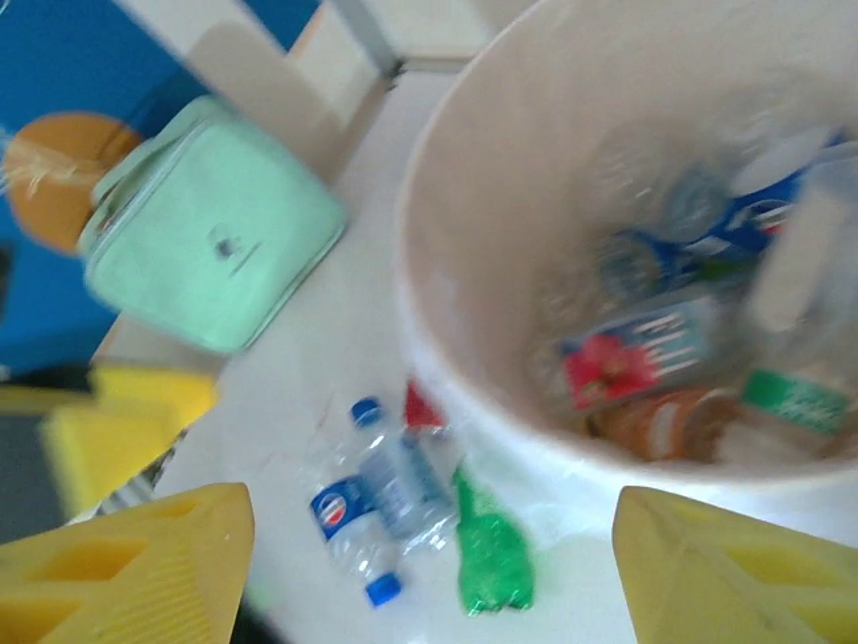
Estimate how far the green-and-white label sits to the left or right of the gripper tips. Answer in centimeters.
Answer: right by 17.4 cm
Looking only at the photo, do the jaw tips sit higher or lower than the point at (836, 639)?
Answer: higher
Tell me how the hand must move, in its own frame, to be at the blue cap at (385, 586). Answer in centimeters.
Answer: left by 4.1 cm, then down by 35.1 cm, then forward by 24.4 cm
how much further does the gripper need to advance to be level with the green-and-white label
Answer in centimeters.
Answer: about 12.5 cm
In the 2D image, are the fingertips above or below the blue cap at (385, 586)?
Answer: above
